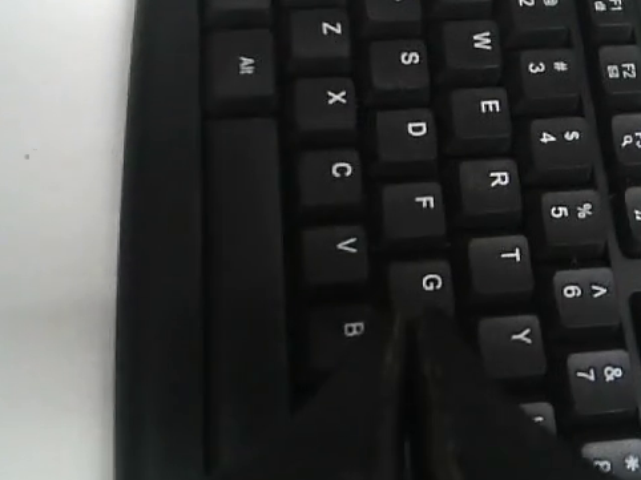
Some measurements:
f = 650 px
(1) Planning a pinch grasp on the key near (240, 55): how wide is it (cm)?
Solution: 1.6 centimetres
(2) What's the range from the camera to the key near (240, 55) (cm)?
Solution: 16.3 centimetres
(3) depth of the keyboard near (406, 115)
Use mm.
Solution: 161 millimetres
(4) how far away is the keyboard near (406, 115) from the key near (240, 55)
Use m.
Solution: 0.044 metres
